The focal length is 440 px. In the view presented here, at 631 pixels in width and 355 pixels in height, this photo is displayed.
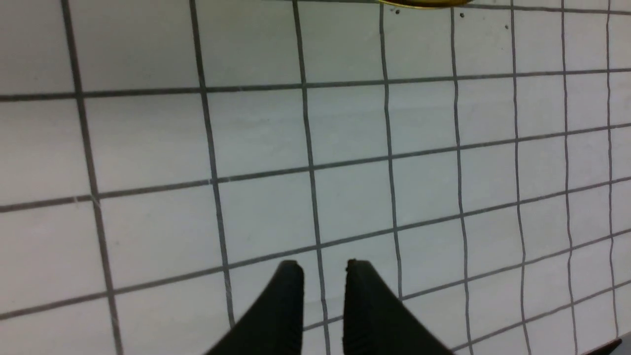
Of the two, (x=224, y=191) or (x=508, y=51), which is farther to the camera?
(x=508, y=51)

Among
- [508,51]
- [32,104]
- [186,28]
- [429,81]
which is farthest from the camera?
[508,51]

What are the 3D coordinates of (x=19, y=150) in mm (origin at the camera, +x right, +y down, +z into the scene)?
(-110, -12, 165)

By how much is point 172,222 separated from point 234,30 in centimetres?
8.8

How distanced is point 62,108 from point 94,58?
0.91 inches

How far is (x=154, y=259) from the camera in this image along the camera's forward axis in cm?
18.9

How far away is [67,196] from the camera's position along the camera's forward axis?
0.17 meters

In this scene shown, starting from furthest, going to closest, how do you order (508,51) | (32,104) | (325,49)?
(508,51), (325,49), (32,104)

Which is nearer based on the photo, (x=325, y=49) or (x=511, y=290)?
(x=325, y=49)

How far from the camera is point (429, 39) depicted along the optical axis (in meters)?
0.25

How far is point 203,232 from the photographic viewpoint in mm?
198

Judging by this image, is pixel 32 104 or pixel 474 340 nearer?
pixel 32 104

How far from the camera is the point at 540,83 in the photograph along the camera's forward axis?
0.29m

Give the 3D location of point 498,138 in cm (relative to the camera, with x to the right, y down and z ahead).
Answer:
(11.1, -2.7, 27.5)

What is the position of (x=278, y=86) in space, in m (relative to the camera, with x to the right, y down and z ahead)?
(-0.018, -0.045, 0.209)

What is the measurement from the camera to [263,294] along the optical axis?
96 mm

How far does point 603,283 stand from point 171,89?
0.33 metres

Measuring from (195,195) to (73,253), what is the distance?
0.169ft

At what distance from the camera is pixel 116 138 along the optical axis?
179mm

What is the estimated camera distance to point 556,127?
0.980ft

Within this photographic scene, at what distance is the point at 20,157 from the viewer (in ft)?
0.54

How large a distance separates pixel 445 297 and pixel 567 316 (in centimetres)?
11.6

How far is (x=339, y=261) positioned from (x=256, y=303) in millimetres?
141
